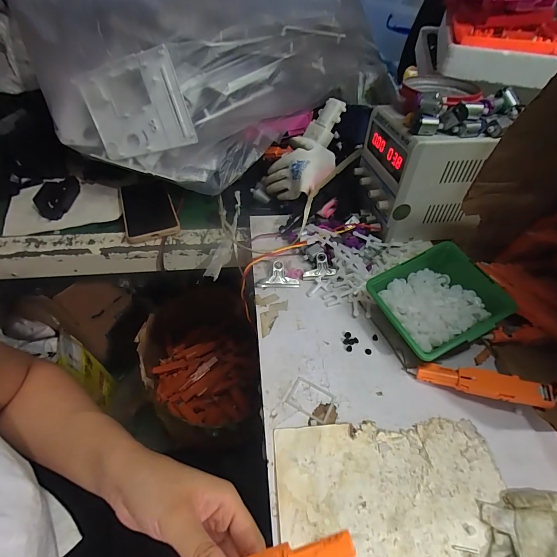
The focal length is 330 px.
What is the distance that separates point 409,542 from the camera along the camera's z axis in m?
0.27

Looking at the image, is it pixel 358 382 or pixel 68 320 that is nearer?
pixel 358 382

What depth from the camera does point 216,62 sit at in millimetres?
438

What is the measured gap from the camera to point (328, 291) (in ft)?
1.40

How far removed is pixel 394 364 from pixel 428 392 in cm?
4.3

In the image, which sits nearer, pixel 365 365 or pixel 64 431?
pixel 64 431

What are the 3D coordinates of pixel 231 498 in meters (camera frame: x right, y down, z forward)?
(-0.034, 0.160, 0.239)

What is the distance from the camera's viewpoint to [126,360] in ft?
3.35

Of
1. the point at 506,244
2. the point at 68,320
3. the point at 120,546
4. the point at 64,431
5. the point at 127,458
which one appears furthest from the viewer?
the point at 68,320

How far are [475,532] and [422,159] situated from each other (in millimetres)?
364

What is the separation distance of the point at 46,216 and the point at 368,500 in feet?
1.93

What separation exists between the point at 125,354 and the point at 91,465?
83.2 cm

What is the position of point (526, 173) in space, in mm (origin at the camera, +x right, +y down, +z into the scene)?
(273, -116, 360)

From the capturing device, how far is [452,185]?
40.8 cm

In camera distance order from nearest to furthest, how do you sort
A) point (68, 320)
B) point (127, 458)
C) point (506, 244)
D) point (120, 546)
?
point (127, 458) → point (120, 546) → point (506, 244) → point (68, 320)

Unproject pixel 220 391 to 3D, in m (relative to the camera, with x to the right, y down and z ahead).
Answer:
(-0.144, 0.282, 0.818)

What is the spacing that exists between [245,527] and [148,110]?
48.5cm

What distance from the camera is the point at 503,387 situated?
1.060 feet

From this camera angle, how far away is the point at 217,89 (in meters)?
0.45

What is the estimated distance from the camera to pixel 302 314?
0.41m

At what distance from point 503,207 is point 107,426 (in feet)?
1.59

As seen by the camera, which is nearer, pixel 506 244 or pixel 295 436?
pixel 295 436

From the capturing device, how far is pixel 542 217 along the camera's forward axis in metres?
0.42
